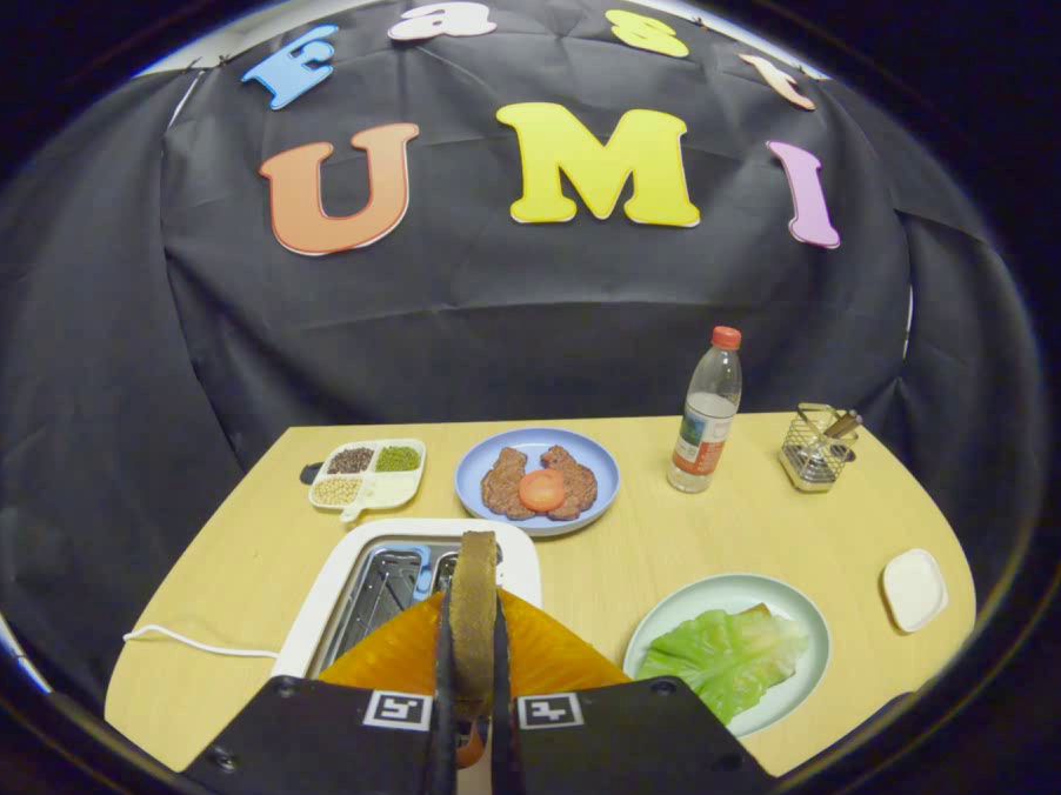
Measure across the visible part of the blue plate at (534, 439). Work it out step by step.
Real size ≈ 20.9 cm
Opposite edges: (455, 482), (619, 482)
Size in pixels = 619 - 455 = 164 px
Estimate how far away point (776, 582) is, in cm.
24.3
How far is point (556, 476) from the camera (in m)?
0.458
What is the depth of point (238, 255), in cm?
56.6
